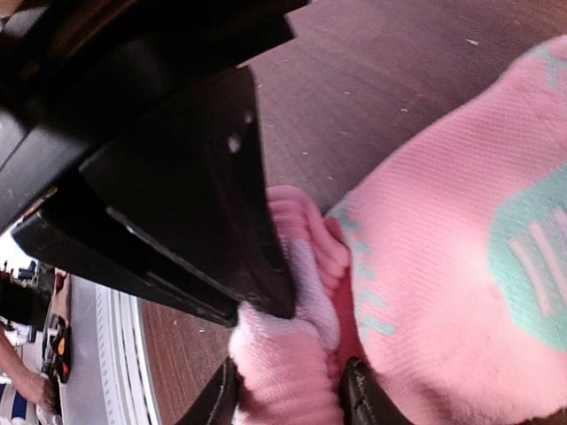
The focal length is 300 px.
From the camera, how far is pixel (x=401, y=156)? About 94mm
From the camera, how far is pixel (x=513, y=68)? About 80mm
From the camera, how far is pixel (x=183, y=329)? About 174mm
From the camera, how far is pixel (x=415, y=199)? About 87mm
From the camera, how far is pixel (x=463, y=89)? About 97mm
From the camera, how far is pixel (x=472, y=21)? About 98mm
